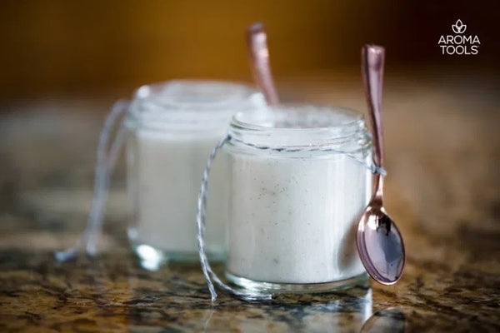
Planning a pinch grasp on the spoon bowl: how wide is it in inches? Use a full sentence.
Side to side, the width of the spoon bowl is about 0.7 inches.
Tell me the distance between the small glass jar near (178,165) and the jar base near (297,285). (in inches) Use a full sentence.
Measured point to point, the small glass jar near (178,165) and the jar base near (297,285) are 3.5 inches apart.
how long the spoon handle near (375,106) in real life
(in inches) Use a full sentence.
Physically, the spoon handle near (375,106) is about 2.6 inches in length.
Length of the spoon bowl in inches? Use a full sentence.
The estimate for the length of the spoon bowl is 1.3 inches.
